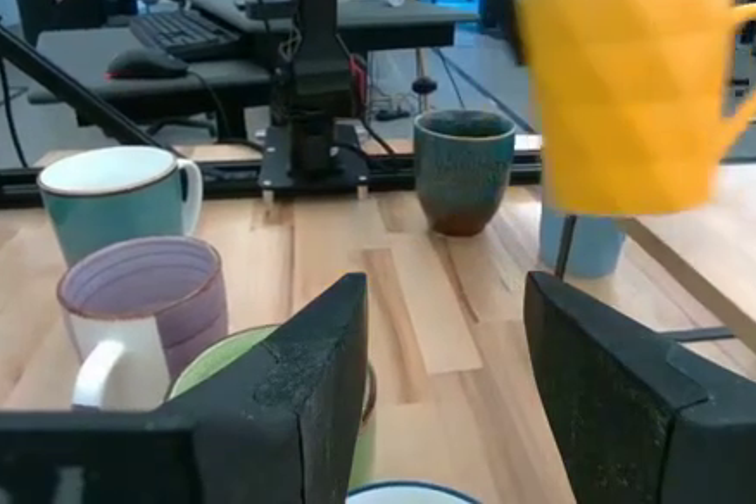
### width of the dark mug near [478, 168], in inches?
3.6 inches

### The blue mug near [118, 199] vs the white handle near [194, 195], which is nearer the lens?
The blue mug

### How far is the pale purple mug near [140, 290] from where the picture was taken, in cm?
34.9 centimetres

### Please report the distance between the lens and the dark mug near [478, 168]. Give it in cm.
52.5 centimetres

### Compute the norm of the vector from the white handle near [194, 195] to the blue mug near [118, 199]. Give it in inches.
4.2 inches

